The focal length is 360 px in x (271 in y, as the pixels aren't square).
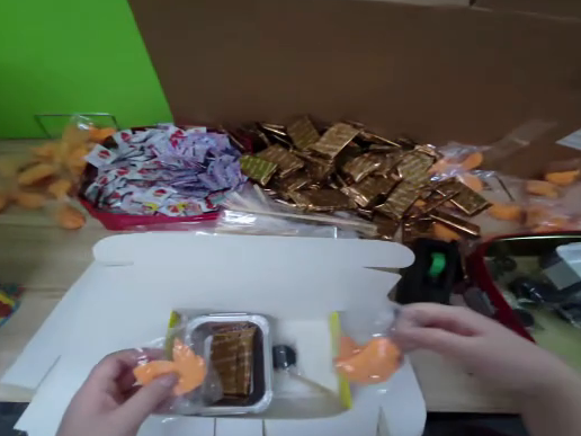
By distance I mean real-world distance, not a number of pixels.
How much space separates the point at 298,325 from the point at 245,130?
19.04 inches

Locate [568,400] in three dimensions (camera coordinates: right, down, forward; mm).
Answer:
(190, 166, 241)

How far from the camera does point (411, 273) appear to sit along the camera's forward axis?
1.611 feet

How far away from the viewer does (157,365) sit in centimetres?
28.1

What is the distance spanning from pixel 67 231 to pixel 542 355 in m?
0.623

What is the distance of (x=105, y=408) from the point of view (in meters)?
0.242

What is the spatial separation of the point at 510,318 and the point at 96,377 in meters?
0.461

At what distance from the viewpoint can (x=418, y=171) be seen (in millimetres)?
660

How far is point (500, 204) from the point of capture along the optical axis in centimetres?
69.1

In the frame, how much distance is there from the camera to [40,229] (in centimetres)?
54.9

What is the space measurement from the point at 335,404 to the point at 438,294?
8.71 inches

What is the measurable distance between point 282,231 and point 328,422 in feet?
1.080

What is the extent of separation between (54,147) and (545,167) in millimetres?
936

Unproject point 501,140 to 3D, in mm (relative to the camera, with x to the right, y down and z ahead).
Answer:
(370, -178, 668)

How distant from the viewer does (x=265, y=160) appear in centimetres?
58.4

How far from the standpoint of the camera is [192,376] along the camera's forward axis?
0.949ft

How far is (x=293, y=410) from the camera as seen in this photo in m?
0.358

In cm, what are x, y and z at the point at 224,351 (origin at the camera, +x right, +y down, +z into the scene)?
(-7.5, 20.0, 38.3)

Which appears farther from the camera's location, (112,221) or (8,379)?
(112,221)
